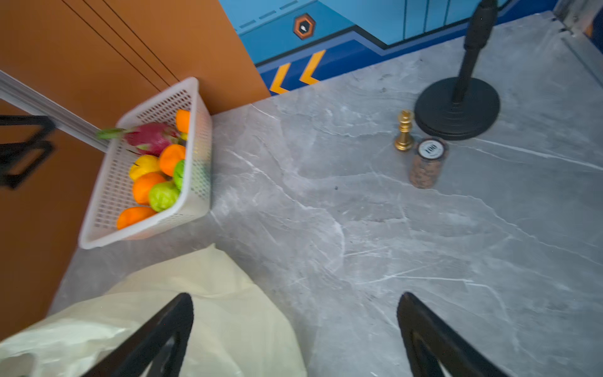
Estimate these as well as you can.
measured depth of the spot at (114, 259)	51.2 cm.
camera-to-spot at (205, 363) distance	20.9 cm.
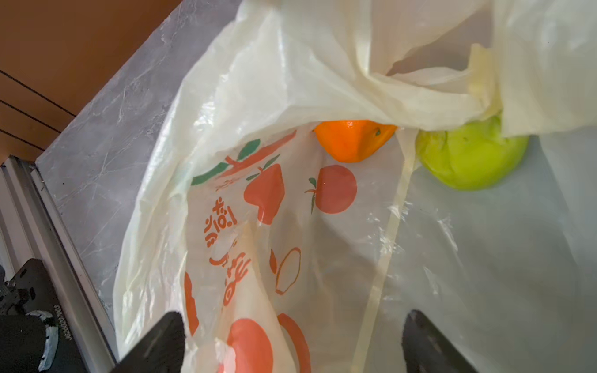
measured depth of the spot at (362, 326)	23.1 cm.
camera-to-spot at (68, 281) distance	34.1 cm.
